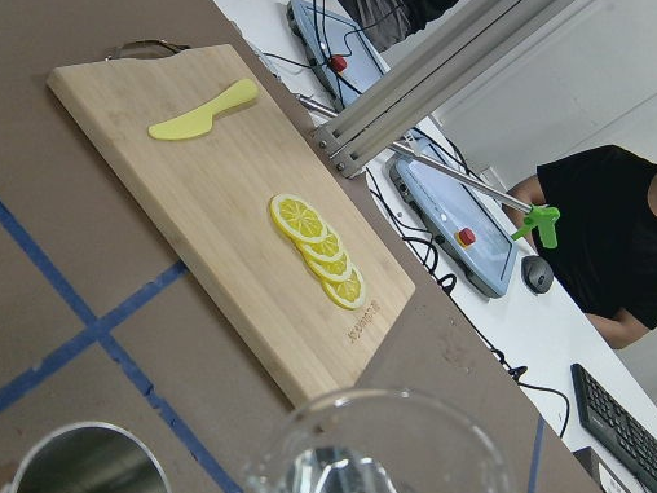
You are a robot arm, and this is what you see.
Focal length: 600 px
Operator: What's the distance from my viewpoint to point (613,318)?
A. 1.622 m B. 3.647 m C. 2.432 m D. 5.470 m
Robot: A
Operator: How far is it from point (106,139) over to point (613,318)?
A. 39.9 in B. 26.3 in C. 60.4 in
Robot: C
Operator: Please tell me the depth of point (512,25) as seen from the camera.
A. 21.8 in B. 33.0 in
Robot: A
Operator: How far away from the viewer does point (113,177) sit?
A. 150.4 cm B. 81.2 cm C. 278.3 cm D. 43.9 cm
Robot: D
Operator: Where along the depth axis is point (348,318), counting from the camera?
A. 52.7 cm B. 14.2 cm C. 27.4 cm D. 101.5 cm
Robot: A
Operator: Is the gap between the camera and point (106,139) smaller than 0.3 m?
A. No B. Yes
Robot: A
